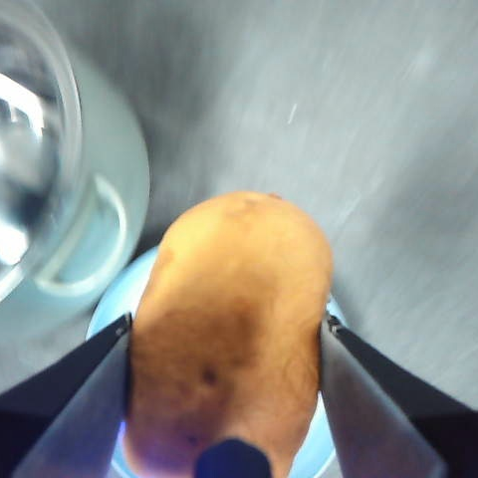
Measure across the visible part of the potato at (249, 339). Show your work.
Real span ≈ 5.0 cm
Edges: (133, 326), (317, 348)
Span in pixels = sqrt((317 - 133)^2 + (348 - 326)^2) = 185 px
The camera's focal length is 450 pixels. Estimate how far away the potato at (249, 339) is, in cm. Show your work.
Depth = focal length * real span / span in pixels = 450 * 5.0 / 185 = 12.2 cm
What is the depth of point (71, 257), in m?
0.265
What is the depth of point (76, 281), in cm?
27.2
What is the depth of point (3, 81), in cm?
34.4
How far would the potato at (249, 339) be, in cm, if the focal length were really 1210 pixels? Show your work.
Depth = focal length * real span / span in pixels = 1210 * 5.0 / 185 = 32.7 cm
